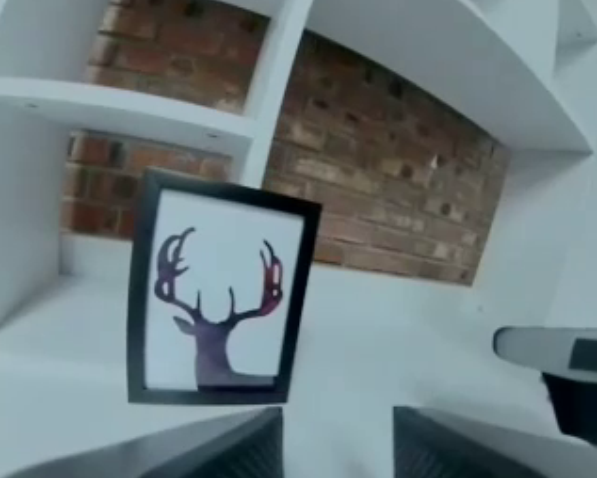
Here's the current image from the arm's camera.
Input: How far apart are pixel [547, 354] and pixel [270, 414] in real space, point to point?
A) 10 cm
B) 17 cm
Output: B
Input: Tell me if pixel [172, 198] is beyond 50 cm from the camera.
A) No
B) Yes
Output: A
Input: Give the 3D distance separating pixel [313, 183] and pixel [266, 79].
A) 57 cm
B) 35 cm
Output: B
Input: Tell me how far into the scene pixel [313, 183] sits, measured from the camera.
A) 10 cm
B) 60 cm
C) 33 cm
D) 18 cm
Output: B
